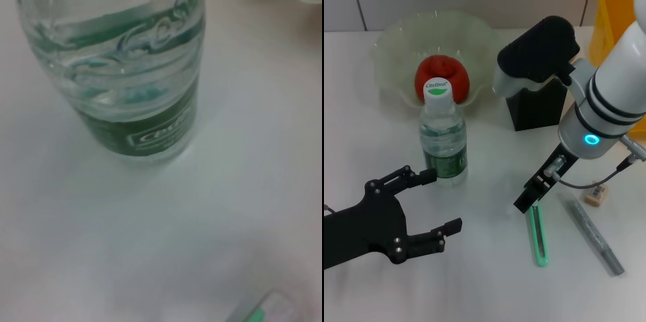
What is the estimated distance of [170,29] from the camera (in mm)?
117

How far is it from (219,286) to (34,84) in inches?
6.10

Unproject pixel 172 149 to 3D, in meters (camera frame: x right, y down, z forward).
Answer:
(0.006, -0.006, 0.202)

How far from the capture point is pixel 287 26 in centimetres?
24.4

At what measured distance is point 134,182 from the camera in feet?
0.73

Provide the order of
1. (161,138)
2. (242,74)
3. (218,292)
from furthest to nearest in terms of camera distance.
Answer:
(242,74)
(218,292)
(161,138)

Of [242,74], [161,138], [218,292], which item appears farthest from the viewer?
[242,74]

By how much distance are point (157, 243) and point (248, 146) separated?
7.3 cm

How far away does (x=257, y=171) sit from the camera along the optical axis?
0.22 m

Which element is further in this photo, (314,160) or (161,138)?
(314,160)

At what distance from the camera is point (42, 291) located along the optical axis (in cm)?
21.1

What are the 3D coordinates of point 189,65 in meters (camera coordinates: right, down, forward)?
(0.010, -0.032, 0.138)

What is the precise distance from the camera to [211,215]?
21.7 cm

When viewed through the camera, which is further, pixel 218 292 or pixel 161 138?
pixel 218 292

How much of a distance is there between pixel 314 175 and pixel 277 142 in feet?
0.08

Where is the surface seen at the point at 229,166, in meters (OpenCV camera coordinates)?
(0.037, 0.003, 0.223)

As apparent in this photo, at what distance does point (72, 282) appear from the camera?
21.2 cm

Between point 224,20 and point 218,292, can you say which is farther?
point 224,20

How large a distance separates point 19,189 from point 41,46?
0.13 metres

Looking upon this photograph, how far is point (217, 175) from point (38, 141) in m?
0.10

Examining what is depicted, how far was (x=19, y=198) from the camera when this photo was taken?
224 millimetres

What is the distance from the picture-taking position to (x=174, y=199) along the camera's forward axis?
220 millimetres

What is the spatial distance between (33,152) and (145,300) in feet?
0.34
